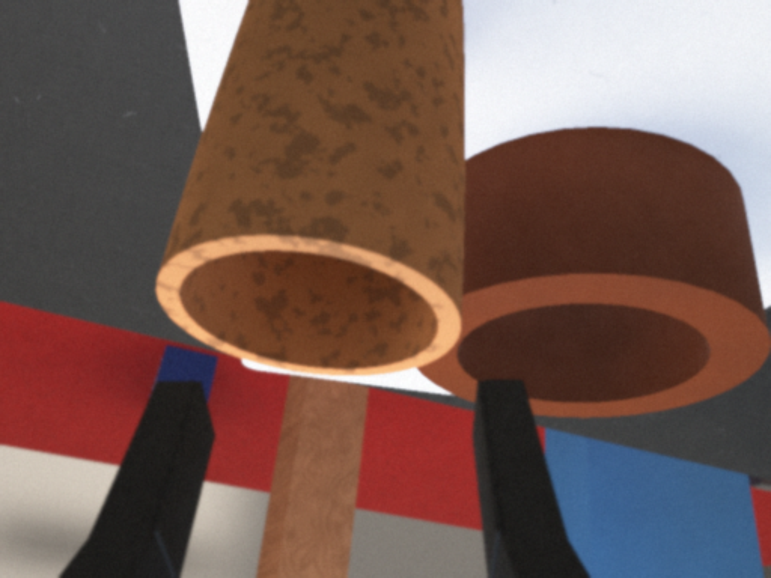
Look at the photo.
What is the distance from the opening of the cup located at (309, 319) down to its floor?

3.2 inches

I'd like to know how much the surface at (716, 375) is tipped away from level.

0°

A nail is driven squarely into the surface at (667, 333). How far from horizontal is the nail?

0°

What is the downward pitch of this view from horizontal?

29°

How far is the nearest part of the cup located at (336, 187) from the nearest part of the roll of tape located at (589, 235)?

1.2 inches

